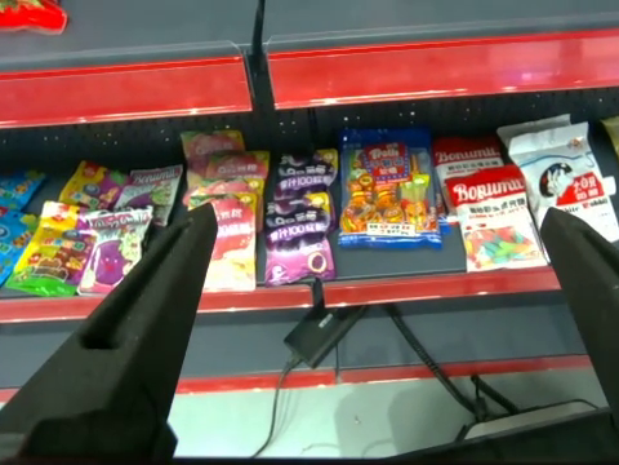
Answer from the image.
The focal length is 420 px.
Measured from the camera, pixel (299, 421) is 1.000m away.
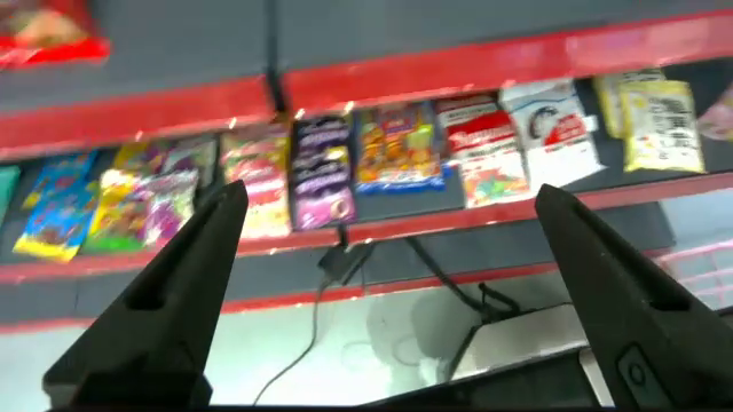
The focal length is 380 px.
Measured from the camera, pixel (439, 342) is 1.077m away.
